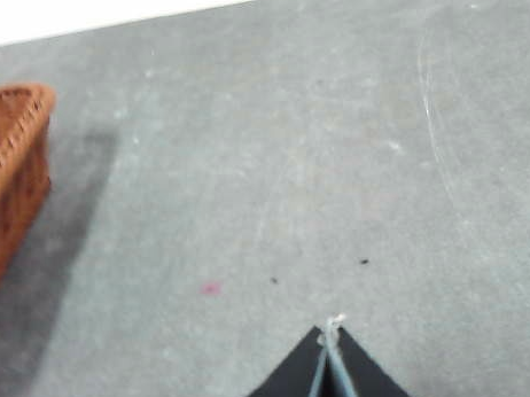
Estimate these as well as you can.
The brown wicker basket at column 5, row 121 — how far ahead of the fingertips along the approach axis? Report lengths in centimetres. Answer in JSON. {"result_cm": 26.0}
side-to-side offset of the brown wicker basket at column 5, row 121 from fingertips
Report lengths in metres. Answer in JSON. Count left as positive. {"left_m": 0.227}
